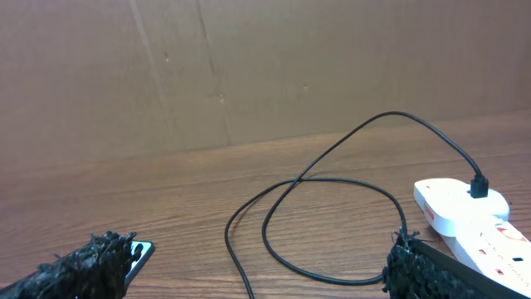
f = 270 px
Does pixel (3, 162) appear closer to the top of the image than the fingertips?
Yes.
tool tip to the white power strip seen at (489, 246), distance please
Roughly 28.2 centimeters.
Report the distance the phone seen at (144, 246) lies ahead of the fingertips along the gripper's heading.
It's 21.2 centimeters.
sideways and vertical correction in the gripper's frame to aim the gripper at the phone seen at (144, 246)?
Aligning the claw with the phone seen at (144, 246) in the end effector's frame takes 16.7 centimeters left and 21.0 centimeters down.
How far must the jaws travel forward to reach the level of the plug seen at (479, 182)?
16.0 centimeters more.
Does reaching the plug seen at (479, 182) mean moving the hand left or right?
Easy: right.
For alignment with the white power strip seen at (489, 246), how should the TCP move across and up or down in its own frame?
Move the gripper 22.0 centimeters right and 12.3 centimeters down.
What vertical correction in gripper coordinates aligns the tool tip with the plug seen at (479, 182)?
The gripper's vertical error to the plug seen at (479, 182), expressed in its own frame, is 7.2 centimeters down.
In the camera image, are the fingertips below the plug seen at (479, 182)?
Yes.
